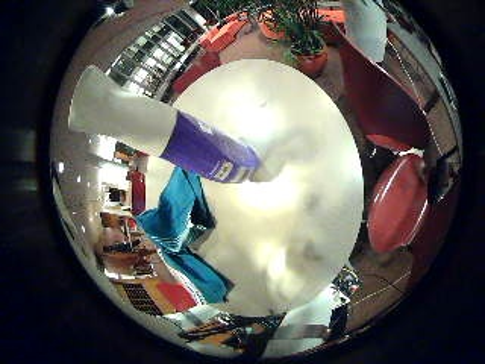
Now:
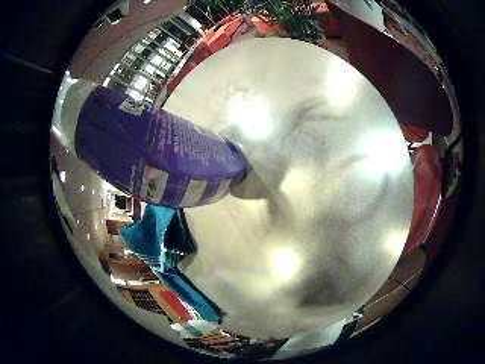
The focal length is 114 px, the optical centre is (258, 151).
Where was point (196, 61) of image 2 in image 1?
[201, 62]
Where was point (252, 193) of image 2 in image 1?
[261, 179]
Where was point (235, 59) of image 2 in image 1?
[247, 79]
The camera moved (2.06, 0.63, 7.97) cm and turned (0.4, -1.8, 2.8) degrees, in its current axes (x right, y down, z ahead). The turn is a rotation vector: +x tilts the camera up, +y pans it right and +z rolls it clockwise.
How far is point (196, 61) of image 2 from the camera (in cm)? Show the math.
Match in image 1: (201, 62)
Lens distortion: too large to triangulate
Depth by eye ≈ 57.1 cm
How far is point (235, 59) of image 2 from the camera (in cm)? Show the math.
Match in image 1: (247, 79)
Lens distortion: too large to triangulate
Depth by eye ≈ 21.2 cm
